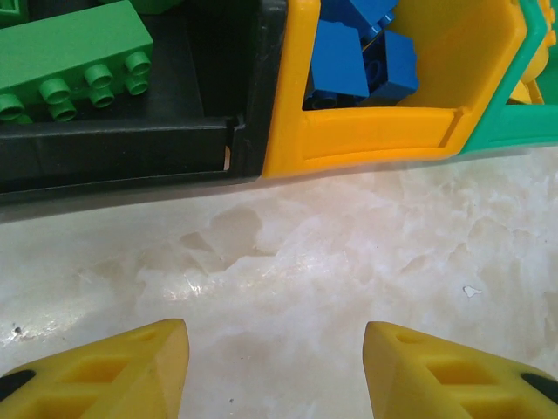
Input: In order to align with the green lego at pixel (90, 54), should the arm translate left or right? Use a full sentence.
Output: Horizontally, the green lego at pixel (90, 54) is offset from the gripper to the left.
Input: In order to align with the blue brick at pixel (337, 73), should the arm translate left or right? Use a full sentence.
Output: Horizontally, the blue brick at pixel (337, 73) is offset from the gripper to the right.
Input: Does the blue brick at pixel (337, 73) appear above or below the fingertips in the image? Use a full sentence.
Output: The blue brick at pixel (337, 73) appears above the fingertips in the image.
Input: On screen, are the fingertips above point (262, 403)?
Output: Yes.
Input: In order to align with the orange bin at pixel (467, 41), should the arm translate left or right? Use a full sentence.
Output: Horizontally, the orange bin at pixel (467, 41) is offset from the gripper to the right.
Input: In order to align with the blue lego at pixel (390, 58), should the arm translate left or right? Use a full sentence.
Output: Horizontally, the blue lego at pixel (390, 58) is offset from the gripper to the right.
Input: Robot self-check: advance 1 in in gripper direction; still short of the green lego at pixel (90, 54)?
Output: yes
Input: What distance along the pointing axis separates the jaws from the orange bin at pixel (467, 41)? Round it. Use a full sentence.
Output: Measured along the approach axis, the fingertips are short of the orange bin at pixel (467, 41) by 5 in.
